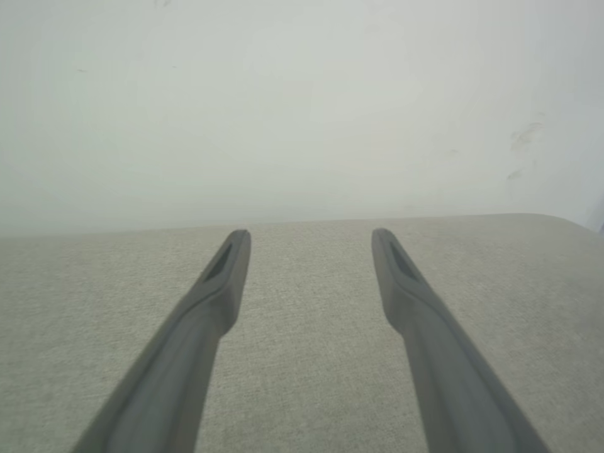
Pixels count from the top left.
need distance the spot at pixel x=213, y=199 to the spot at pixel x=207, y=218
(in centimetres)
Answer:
3.9 centimetres
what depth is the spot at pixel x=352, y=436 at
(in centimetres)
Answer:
18.4 centimetres
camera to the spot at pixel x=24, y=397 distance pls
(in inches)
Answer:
7.5 inches
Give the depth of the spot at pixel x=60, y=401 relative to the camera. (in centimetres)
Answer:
19.0 centimetres
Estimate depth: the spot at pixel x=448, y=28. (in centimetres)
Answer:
49.1 centimetres
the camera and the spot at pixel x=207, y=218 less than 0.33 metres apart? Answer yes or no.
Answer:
No
